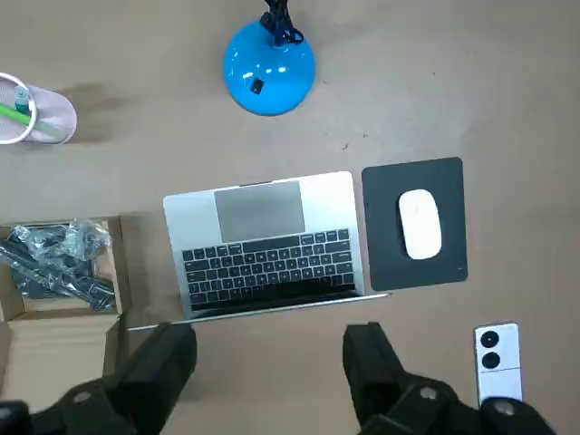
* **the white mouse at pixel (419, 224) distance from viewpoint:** 550 mm
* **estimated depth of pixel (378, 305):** 594 mm
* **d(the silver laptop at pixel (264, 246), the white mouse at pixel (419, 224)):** 249 mm
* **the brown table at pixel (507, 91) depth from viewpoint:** 544 mm
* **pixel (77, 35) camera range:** 532 mm
